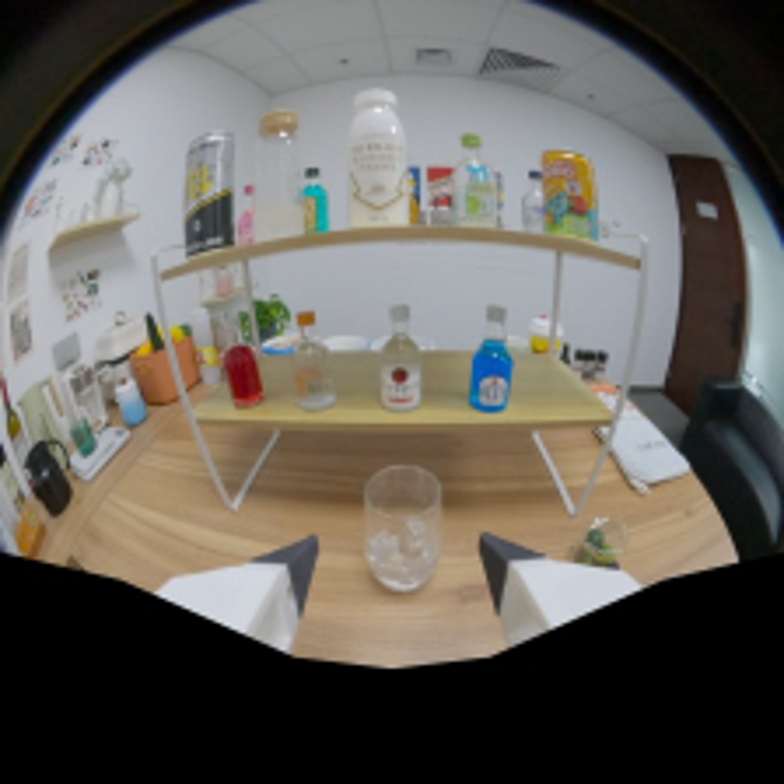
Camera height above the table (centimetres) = 31
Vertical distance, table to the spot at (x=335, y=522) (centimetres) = 0
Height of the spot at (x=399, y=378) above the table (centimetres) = 20
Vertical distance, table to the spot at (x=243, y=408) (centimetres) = 16
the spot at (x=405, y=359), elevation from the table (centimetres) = 21
